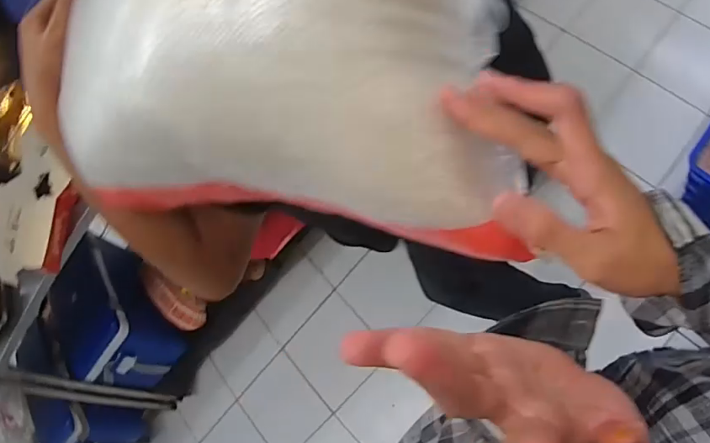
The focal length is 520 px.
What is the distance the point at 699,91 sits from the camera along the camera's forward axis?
1359 millimetres

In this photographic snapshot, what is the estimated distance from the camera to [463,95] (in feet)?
0.91

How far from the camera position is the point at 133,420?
1.93 metres

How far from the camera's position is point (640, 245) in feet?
0.77

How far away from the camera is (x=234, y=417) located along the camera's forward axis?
1.88m

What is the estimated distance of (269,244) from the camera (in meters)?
1.59

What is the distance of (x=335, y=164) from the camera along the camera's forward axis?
0.31m

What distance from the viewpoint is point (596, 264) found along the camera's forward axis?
0.768 feet

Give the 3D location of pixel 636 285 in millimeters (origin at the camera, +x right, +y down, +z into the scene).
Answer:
(141, 38, 238)

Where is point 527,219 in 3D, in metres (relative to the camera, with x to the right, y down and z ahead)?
(0.083, 0.000, 0.240)

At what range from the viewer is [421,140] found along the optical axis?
296 millimetres
